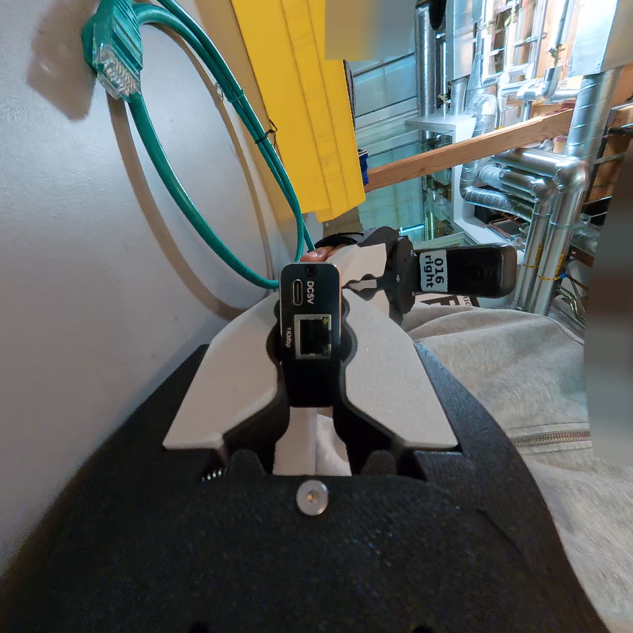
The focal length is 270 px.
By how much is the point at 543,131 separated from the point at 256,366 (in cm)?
355.8

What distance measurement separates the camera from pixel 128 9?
0.099m

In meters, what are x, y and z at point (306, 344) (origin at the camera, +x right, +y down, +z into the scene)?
(-0.004, 0.010, 0.095)

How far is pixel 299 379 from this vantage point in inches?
3.82

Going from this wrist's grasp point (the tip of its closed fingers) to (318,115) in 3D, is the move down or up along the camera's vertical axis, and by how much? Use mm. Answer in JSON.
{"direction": "up", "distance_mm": 241}

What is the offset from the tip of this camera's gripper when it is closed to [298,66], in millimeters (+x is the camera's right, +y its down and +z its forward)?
(-19, -278, 161)

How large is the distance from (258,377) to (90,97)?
0.355ft

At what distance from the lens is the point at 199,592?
0.130 feet

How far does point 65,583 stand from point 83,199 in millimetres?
90

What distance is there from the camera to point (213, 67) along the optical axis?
0.172 metres

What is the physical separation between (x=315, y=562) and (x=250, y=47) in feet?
1.436

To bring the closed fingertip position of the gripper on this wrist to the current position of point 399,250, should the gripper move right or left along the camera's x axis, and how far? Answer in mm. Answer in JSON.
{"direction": "right", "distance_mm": 77}

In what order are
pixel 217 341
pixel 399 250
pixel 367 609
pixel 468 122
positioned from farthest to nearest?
pixel 468 122 → pixel 399 250 → pixel 217 341 → pixel 367 609

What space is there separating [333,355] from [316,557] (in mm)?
59

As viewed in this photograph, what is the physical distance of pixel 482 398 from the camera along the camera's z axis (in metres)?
0.326

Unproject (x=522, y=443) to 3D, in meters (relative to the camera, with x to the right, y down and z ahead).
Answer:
(0.223, 0.138, 0.287)

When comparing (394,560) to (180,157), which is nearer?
(394,560)

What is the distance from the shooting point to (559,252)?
234.6 centimetres

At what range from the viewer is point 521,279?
9.466ft

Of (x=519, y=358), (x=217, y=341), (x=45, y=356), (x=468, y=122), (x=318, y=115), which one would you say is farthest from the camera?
(x=468, y=122)

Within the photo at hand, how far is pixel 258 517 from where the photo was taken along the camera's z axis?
4.7 cm

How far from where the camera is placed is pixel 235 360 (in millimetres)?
87

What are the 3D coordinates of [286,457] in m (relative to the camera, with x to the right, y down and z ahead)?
(-0.021, 0.096, 0.181)

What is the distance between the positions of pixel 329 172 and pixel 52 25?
1.069 ft

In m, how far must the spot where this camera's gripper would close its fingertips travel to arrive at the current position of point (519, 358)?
0.347

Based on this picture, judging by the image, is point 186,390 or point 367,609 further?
point 186,390
